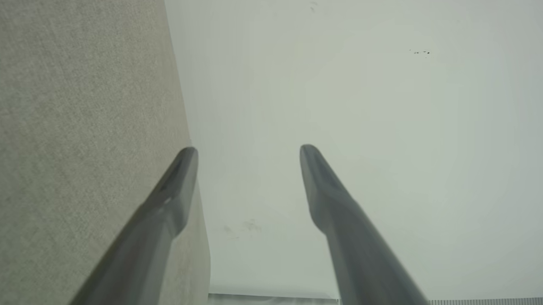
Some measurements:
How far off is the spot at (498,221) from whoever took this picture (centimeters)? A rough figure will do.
approx. 97cm
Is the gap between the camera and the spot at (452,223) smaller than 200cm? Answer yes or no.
yes
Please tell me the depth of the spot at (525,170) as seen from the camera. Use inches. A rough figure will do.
approx. 33in
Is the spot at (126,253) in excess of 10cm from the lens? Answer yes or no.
no
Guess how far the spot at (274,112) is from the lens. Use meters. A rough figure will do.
approx. 0.68m
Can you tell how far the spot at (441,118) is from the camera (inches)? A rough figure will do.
approx. 28in
